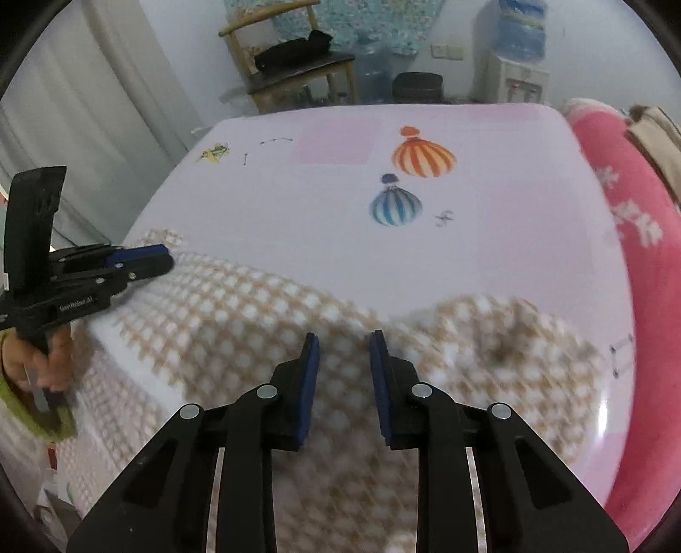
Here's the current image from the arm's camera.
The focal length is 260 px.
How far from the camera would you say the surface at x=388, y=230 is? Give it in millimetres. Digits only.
186
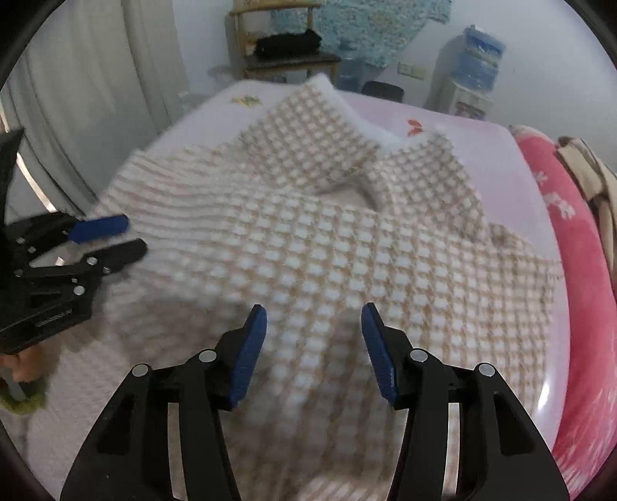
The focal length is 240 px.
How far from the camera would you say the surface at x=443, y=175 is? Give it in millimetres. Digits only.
158
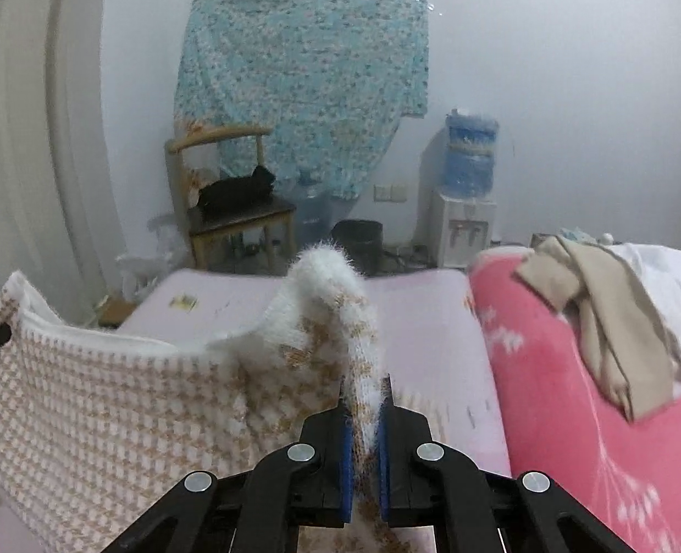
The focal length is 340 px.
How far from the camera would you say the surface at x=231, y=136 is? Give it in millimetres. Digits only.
1293
